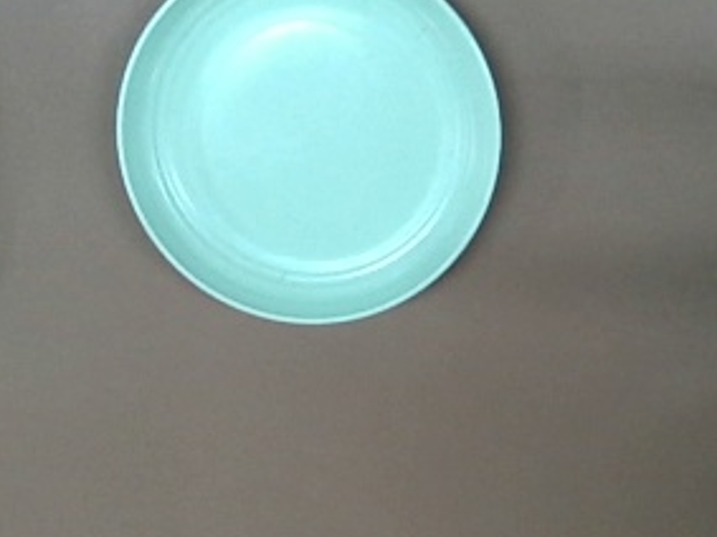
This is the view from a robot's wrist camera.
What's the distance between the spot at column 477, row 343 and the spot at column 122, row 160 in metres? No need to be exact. Approximately 0.22 m.
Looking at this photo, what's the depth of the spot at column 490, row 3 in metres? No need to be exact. Around 0.50 m.
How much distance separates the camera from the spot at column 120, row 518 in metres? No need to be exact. I'd estimate 0.61 m.
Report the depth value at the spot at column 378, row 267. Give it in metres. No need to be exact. It's 0.54 m away.
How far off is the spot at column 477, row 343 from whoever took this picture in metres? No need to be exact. Looks like 0.56 m.
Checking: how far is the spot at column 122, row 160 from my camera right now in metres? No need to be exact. Close to 0.51 m.
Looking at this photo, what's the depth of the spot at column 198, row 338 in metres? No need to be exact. It's roughly 0.57 m from the lens.
